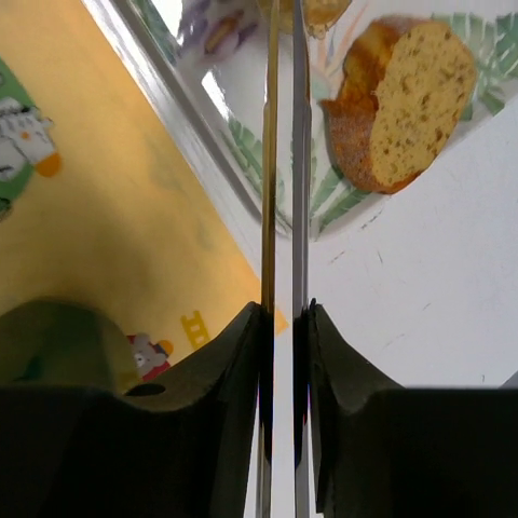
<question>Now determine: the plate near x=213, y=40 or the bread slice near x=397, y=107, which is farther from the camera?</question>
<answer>the bread slice</answer>
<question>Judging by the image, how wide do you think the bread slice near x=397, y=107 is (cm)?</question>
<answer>7.6 cm</answer>
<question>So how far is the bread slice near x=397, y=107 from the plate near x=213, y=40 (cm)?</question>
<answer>11.0 cm</answer>
